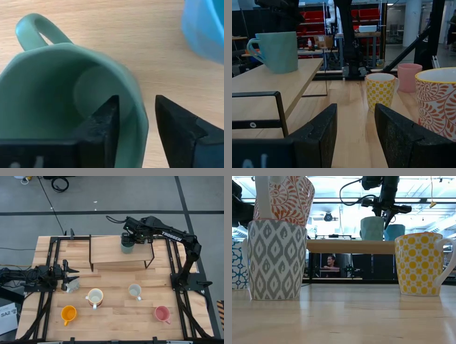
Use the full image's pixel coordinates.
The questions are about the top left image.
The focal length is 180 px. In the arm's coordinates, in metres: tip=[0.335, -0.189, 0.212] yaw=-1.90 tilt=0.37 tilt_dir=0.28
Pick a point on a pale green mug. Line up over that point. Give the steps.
Pale green mug: pixel (59, 97)
Spot straight below the gripper: (147, 85)
Gap right in the image ≈ -0.073 m
Gap up in the image ≈ -0.007 m
Image right, in the arm's axes = (cos(yaw), sin(yaw)) = (cos(-1.90), sin(-1.90)) = (-0.323, -0.946)
Image up, in the arm's axes = (-sin(yaw), cos(yaw)) = (0.946, -0.323)
Move = gap right × image right + gap up × image up = -0.073 × (-0.323, -0.946) + (-0.007) × (0.946, -0.323) = (0.017, 0.071) m
New position = tip + move = (0.335, -0.189) + (0.017, 0.071) = (0.352, -0.118) m
Distance to move = √(0.017² + 0.071²) = 0.073 m
Lined up to begin with (within 0.02 m)? 0.073 ≥ 0.02, so no
